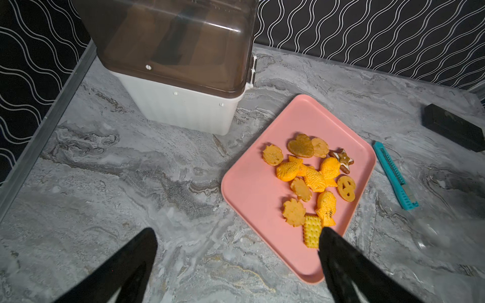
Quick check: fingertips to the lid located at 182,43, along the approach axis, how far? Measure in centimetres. About 13.1 cm, forward only.
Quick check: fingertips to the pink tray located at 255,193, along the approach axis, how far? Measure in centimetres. About 17.5 cm, forward only.
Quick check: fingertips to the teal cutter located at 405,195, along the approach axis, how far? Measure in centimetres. About 20.4 cm, forward only.
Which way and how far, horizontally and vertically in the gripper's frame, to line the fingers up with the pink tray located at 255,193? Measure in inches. The alignment correction needed for the pink tray located at 255,193 in the gripper's own frame is 1.2 in right and 5.0 in down.
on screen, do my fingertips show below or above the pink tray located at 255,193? The fingertips appear below the pink tray located at 255,193 in the photo.
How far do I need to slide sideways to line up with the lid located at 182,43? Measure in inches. It comes to 2.2 in left.
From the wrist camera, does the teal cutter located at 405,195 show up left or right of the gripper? Looks like right.
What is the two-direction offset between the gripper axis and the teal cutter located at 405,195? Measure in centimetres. It's 34.4 cm right and 15.9 cm down in the gripper's frame.
